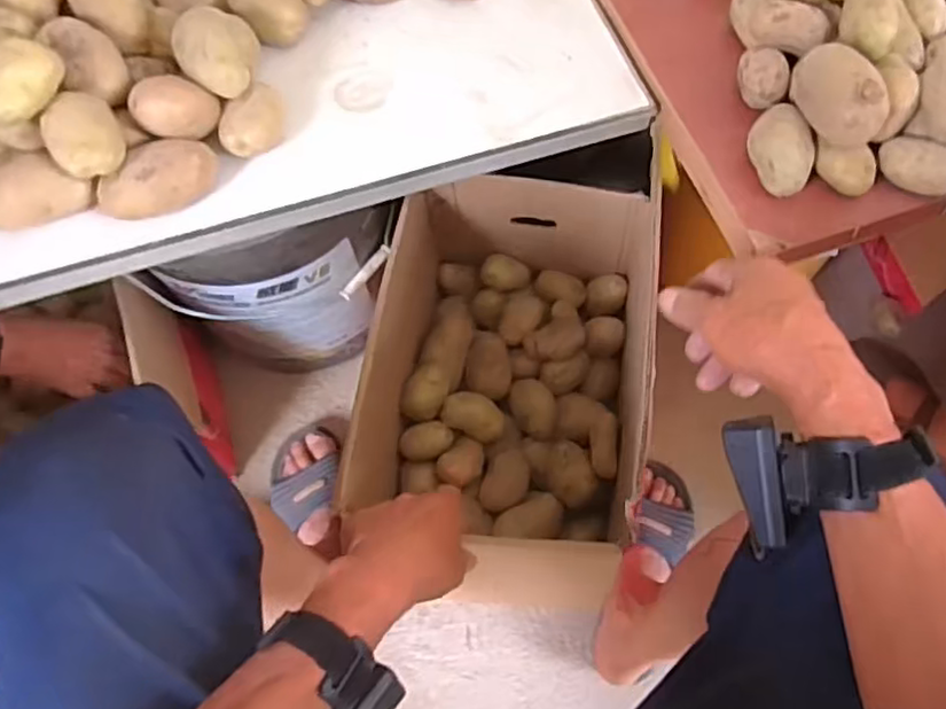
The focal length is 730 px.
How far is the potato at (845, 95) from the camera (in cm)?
59.2
